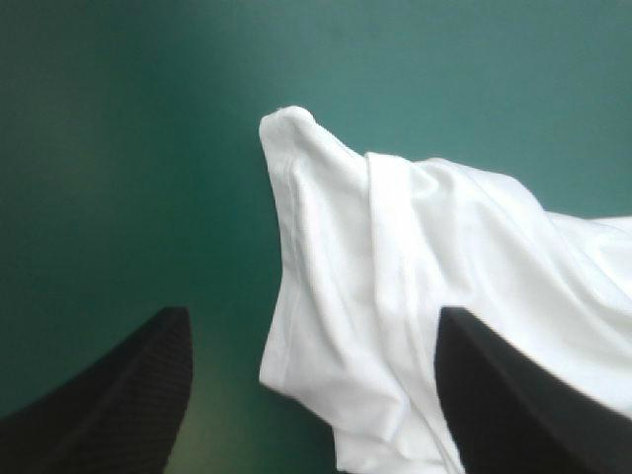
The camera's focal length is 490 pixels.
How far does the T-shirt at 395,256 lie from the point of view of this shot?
11.4 inches.
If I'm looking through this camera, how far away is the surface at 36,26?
13.2 inches.
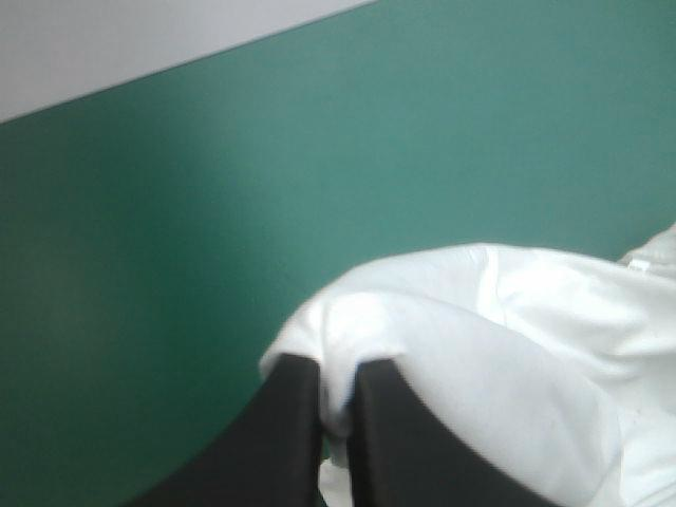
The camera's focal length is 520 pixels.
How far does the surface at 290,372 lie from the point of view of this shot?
3.7 inches.
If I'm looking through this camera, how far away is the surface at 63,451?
16.0 inches.
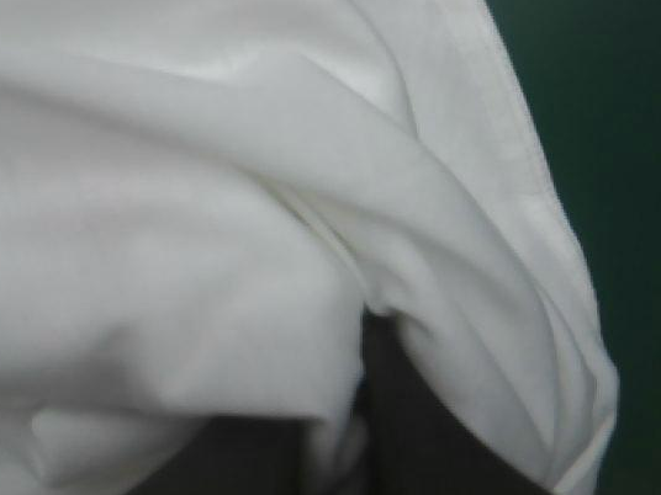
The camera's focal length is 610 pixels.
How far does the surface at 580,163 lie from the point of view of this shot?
6.7 inches.
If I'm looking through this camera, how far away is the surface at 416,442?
3.0 inches.
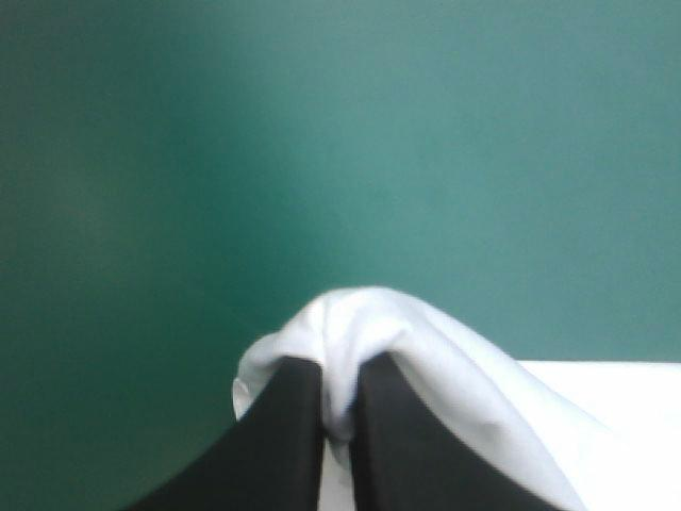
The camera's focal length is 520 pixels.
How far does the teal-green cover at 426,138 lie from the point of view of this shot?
9.1 inches.
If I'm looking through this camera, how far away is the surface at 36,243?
9.6 inches.
